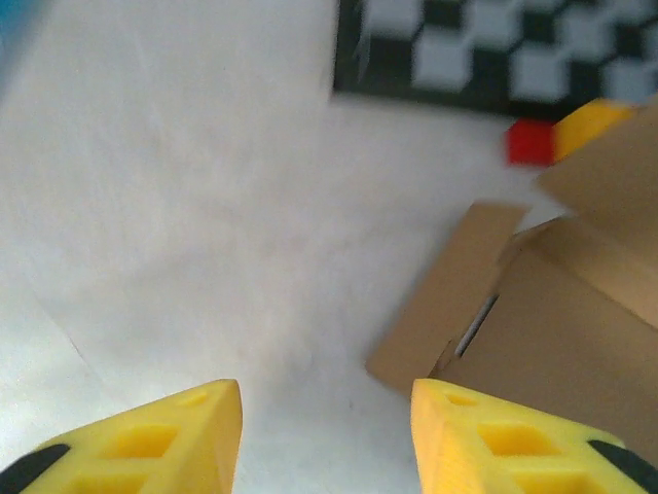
### If you stood in front of the camera facing into its lens, which hand would be on the side of the yellow brick at pixel (592, 118): right or left?
Options: right | left
left

### To hold on to the red block at pixel (528, 138) for as long as possible while panning, which way should the camera go, left or right?
Options: right | left
right

